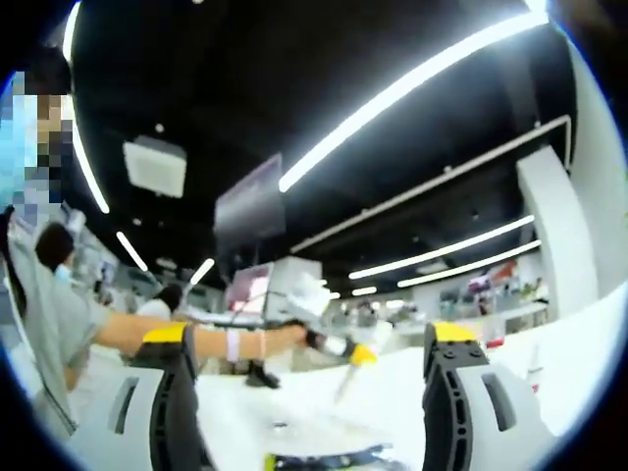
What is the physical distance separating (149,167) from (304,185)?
237.7 centimetres

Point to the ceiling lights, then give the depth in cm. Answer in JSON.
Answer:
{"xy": [412, 83], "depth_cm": 121.1}

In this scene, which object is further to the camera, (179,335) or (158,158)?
(158,158)

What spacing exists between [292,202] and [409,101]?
2409 mm

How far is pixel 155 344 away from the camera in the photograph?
0.06 m

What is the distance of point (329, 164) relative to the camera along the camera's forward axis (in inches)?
106.81

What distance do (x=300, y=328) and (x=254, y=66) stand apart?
216.6 centimetres

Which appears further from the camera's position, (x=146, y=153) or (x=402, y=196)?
(x=402, y=196)

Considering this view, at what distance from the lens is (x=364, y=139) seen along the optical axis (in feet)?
7.53

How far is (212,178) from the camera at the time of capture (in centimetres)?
285.1

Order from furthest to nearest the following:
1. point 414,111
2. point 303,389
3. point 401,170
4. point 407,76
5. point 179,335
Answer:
point 401,170
point 414,111
point 407,76
point 303,389
point 179,335

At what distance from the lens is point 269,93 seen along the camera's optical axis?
1759mm

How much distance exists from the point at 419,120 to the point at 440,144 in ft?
1.62

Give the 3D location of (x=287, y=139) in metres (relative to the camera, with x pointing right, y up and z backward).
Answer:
(-0.284, 1.149, -2.319)

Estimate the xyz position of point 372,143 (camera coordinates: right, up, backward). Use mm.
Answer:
(750, 1129, -2325)

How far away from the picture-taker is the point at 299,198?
3.40 metres

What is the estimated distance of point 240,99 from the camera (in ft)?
5.91

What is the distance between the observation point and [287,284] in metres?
4.50
